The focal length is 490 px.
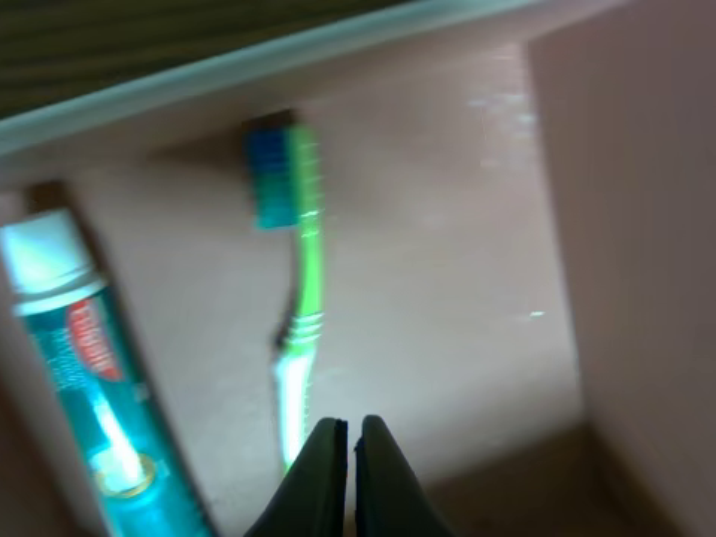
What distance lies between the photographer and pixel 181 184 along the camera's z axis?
139mm

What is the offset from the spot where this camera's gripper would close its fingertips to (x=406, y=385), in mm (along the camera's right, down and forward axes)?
(21, 8, 78)

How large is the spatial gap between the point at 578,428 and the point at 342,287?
11.6 cm

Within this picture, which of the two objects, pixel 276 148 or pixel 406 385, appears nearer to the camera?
pixel 276 148

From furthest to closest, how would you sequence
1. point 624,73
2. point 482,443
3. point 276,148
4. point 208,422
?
1. point 482,443
2. point 208,422
3. point 276,148
4. point 624,73

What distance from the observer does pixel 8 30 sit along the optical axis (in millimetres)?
124

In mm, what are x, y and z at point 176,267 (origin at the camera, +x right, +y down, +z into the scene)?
(-55, 0, 144)

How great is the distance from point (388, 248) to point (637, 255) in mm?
71

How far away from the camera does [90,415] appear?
0.13 meters

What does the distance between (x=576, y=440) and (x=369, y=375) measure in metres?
0.09

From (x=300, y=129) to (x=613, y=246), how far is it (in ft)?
0.31

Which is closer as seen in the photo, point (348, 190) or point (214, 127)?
point (214, 127)

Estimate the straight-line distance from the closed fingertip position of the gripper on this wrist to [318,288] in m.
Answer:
0.07

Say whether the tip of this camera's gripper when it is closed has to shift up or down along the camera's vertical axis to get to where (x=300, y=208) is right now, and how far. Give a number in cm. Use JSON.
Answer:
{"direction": "up", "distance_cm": 5.2}

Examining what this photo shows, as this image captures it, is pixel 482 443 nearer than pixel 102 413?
No

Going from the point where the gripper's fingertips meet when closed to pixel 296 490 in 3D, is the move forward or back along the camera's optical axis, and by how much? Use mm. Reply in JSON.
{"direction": "back", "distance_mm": 30}

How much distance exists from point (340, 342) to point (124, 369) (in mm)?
67

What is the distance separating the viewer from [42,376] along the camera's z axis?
142mm

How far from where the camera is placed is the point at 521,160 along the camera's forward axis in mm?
164

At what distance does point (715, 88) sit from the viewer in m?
0.09

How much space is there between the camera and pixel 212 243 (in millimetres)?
145

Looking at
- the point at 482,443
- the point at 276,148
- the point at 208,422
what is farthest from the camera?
the point at 482,443

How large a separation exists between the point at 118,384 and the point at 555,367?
152 millimetres

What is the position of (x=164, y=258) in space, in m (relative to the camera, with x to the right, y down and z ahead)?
(-0.058, -0.003, 0.143)

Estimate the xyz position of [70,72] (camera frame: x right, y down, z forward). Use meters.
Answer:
(-0.079, -0.054, 0.129)

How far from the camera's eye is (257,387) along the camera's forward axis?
0.522 ft

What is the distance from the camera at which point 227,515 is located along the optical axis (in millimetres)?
167
